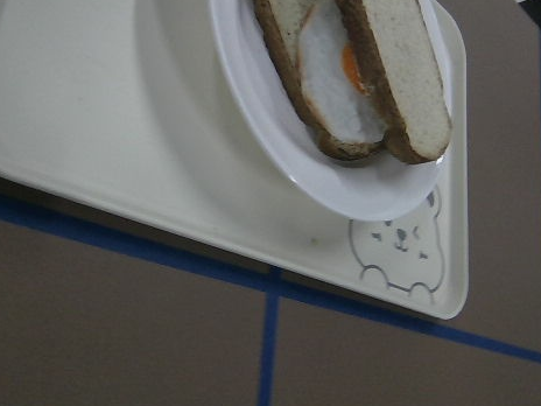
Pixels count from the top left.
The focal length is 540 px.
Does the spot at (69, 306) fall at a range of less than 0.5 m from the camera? yes
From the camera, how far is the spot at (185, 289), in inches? 10.6 in, roughly.
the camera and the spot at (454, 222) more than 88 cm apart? no
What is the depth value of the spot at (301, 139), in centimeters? That's 33.3 cm.
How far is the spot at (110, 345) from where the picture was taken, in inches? The camera is 9.4 in from the spot at (110, 345).
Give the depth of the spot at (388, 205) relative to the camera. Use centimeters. Depth: 35.5 cm.
